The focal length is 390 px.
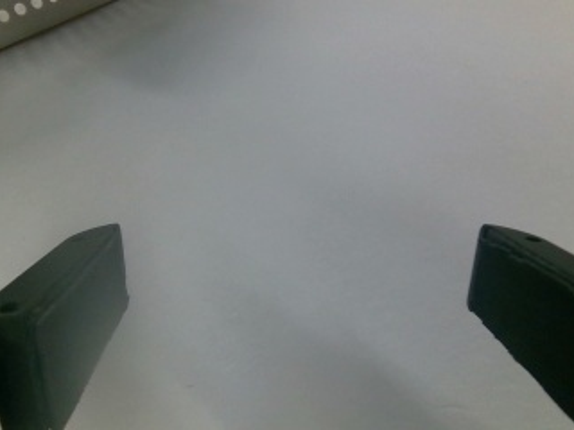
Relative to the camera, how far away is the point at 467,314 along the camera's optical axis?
14.7cm

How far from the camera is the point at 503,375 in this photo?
0.132m

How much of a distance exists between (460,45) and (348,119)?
4.40 inches

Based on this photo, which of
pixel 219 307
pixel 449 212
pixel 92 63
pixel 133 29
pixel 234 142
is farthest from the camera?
pixel 133 29

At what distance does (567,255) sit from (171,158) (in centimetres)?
18.1

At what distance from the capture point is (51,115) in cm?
24.5

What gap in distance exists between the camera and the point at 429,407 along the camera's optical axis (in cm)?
12.7

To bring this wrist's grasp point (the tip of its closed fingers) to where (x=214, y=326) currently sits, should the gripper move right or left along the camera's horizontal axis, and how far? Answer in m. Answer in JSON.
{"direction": "left", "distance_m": 0.029}

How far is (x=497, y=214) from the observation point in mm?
176

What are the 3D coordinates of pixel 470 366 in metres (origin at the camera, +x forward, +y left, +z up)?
(0.135, -0.061, -0.051)

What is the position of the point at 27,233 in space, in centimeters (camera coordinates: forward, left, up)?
(18.1, 12.7, -0.9)

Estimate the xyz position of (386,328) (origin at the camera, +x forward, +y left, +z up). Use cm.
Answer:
(14.4, -3.6, -4.1)

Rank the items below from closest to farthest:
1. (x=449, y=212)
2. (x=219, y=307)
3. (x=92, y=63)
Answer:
(x=219, y=307) → (x=449, y=212) → (x=92, y=63)

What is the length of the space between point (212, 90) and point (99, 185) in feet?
0.322

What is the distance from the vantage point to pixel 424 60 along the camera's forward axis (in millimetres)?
261

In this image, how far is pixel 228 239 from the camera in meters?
0.174

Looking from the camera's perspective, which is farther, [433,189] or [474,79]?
[474,79]

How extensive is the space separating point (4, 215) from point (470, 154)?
23.9cm

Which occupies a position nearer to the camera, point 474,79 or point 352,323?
point 352,323

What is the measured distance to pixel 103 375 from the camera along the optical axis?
13.7cm

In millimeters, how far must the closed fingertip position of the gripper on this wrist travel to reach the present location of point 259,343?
52

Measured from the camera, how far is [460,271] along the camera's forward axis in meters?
0.158

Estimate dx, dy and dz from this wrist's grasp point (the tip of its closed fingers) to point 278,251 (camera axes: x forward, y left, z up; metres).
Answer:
(0.056, 0.005, -0.009)

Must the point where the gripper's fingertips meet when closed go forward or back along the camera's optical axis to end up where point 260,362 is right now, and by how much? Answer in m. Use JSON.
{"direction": "forward", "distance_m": 0.025}

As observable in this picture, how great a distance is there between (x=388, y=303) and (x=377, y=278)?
0.011 metres

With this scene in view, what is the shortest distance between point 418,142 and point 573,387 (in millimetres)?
156

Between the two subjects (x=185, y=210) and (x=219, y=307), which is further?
(x=185, y=210)
